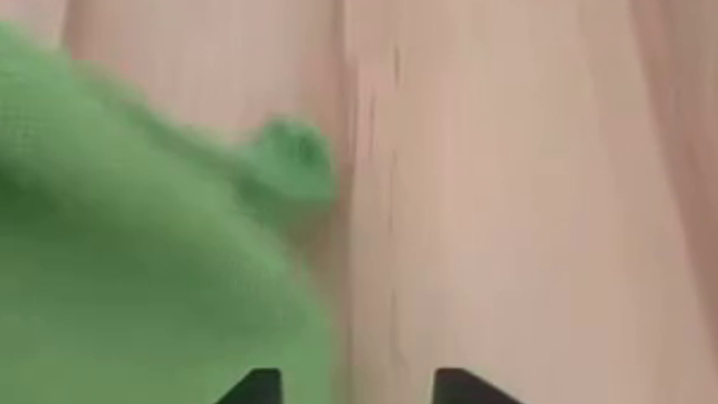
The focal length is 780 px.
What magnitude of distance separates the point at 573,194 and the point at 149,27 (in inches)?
8.22

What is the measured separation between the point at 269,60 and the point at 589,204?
0.15 m

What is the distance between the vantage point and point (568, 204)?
0.924ft

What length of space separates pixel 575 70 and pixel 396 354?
0.440ft

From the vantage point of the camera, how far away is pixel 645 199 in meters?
0.28

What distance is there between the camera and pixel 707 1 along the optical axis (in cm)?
32.0

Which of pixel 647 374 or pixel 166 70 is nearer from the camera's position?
pixel 647 374

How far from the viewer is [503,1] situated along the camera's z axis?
0.34 meters

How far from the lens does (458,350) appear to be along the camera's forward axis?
258 mm

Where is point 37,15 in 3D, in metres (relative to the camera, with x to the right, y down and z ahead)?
(-0.163, -0.094, 0.384)

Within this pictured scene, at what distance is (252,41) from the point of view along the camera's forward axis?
34.8cm

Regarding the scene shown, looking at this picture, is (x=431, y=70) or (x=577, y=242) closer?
(x=577, y=242)

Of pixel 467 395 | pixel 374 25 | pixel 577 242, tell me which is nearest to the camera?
pixel 467 395

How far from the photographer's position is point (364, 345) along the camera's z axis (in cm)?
26.4

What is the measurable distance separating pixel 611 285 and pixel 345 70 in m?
0.14

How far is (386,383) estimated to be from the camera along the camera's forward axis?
25.6 centimetres

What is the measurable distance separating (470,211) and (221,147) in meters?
0.10

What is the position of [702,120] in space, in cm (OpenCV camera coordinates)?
(12.3, -2.9, 29.1)

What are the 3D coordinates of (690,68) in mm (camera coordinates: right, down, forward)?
(123, -49, 305)

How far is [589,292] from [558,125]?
6.9 cm

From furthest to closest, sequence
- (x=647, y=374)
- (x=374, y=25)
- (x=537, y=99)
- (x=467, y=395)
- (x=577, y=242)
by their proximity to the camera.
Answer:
(x=374, y=25)
(x=537, y=99)
(x=577, y=242)
(x=647, y=374)
(x=467, y=395)

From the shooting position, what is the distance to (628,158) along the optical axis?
0.29 metres
